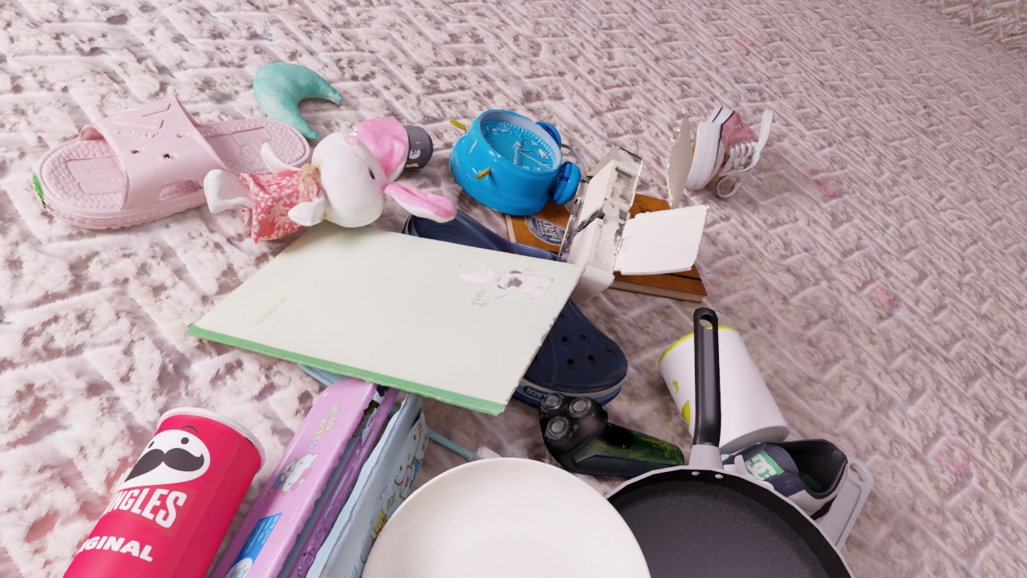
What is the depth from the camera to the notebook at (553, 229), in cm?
82.5
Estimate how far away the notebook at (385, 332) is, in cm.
56.9
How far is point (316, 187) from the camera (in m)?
0.59
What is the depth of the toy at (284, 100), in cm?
76.1
